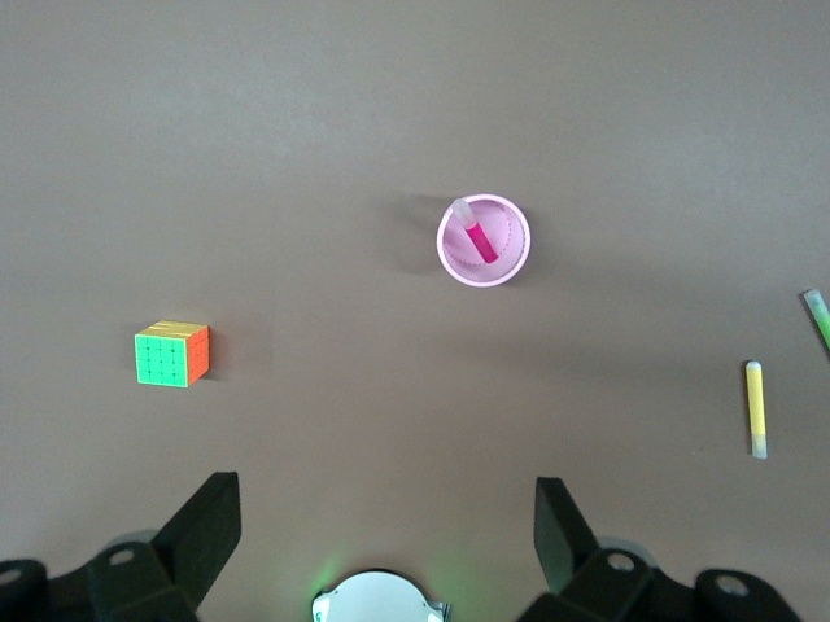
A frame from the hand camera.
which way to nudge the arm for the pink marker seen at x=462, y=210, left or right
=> right
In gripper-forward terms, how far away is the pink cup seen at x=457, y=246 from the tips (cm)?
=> approx. 42.6 cm
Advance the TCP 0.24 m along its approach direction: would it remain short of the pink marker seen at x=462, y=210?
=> yes
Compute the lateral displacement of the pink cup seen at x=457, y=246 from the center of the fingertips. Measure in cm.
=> 5.4 cm to the right
